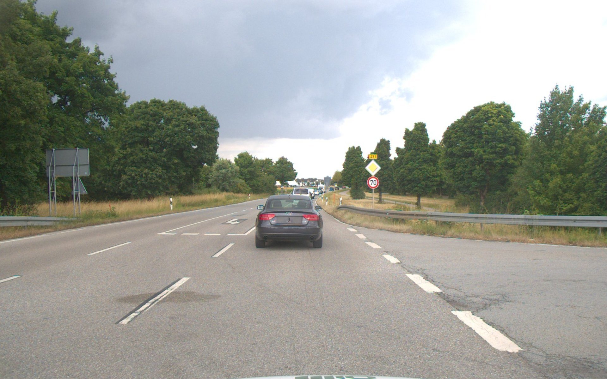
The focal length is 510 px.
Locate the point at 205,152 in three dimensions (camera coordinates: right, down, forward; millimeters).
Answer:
(-10363, -3278, 51353)

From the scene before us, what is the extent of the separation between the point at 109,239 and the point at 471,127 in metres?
37.5

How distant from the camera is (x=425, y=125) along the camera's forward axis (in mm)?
64406

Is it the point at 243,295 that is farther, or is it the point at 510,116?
the point at 510,116

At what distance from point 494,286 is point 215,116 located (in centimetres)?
4682

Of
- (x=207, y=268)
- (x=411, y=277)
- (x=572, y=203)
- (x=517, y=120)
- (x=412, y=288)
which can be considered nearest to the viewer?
(x=412, y=288)

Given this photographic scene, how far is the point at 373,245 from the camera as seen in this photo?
14.6m

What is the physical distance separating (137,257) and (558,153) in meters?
32.7

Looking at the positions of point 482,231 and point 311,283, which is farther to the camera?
point 482,231

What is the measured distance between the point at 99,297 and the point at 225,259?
429 cm

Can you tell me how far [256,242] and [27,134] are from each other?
1075 centimetres

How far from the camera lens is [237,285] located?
825 cm

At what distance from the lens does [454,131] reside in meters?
46.3

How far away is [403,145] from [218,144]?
949 inches

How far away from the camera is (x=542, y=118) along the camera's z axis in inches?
1451

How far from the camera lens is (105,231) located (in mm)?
19068

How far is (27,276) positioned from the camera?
29.1 ft

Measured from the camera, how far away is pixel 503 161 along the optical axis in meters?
42.8

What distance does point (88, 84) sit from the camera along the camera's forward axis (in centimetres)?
3066

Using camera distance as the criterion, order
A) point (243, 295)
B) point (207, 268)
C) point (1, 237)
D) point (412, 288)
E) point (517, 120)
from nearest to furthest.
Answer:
point (243, 295), point (412, 288), point (207, 268), point (1, 237), point (517, 120)

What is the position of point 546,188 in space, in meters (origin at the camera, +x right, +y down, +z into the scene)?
(16.88, 0.13, 36.18)

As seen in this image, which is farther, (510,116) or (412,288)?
(510,116)

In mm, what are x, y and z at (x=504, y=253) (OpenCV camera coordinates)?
(4831, 1578, 12573)
